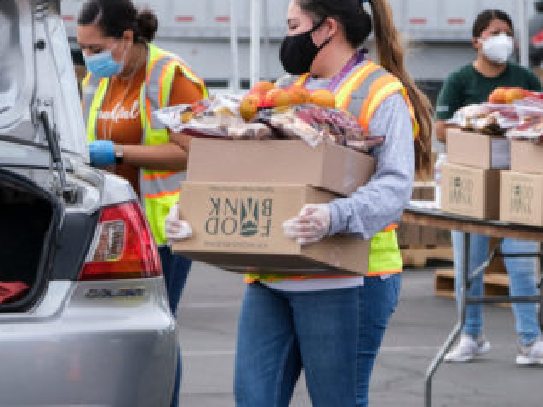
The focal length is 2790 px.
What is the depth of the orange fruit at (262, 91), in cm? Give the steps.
Edge pixels: (269, 81), (255, 98)
Actual size ≈ 6.1 cm
Size in the image = sqrt((269 - 255)^2 + (98 - 81)^2) = 22 px
Depth = focal length * actual size / size in the image = 2790 * 6.1 / 22 = 773.6 cm
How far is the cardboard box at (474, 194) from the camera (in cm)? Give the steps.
Edge pixels: (440, 191), (500, 191)
Actual size ≈ 25.8 cm
Size in the image = 500 - 440 = 60 px
Depth = focal length * actual size / size in the image = 2790 * 25.8 / 60 = 1199.7 cm
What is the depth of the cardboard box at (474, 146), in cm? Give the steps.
Edge pixels: (445, 144), (510, 155)
Actual size ≈ 28.3 cm
Size in the image = sqrt((510 - 445)^2 + (155 - 144)^2) = 66 px
Depth = focal length * actual size / size in the image = 2790 * 28.3 / 66 = 1196.3 cm
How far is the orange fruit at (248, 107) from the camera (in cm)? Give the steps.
Edge pixels: (248, 94), (248, 120)
Actual size ≈ 7.0 cm
Size in the image = 120 - 94 = 26 px
Depth = focal length * actual size / size in the image = 2790 * 7.0 / 26 = 751.2 cm
